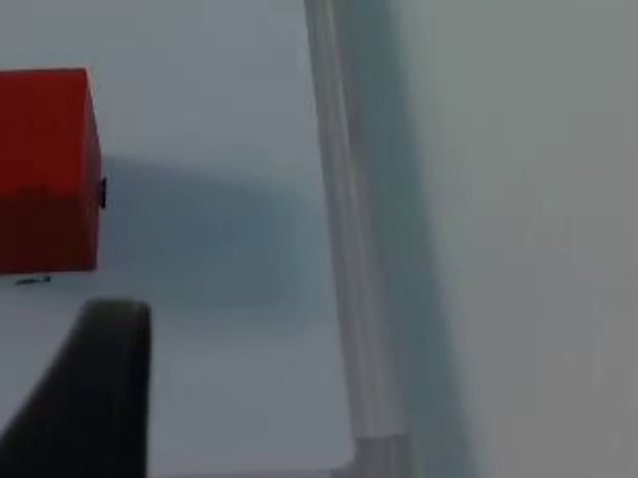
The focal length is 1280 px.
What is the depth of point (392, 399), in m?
0.393
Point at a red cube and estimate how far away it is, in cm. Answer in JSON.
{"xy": [15, 167], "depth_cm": 38.9}
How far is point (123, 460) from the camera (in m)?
0.088
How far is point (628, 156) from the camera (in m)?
0.452
